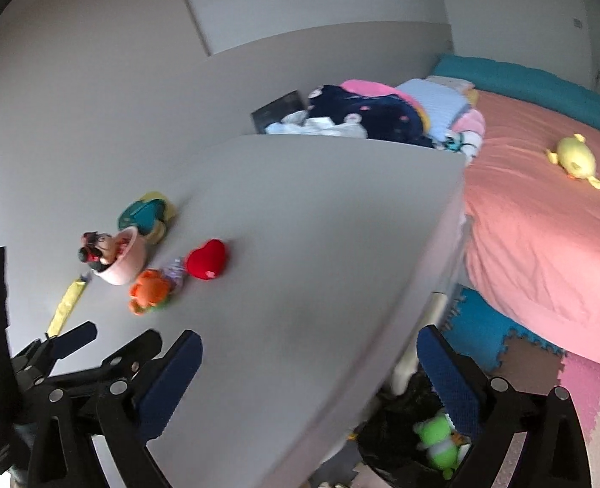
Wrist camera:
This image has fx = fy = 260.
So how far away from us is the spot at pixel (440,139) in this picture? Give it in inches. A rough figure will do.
Maybe 25 in.

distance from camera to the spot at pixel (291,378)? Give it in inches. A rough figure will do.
It's about 6 in away.

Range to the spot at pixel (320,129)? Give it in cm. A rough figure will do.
About 55 cm from the camera.

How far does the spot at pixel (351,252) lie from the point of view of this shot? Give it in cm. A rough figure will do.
Somewhere near 23 cm.

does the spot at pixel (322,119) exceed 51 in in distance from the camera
no

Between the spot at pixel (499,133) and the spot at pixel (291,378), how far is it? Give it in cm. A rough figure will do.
My estimate is 111 cm.

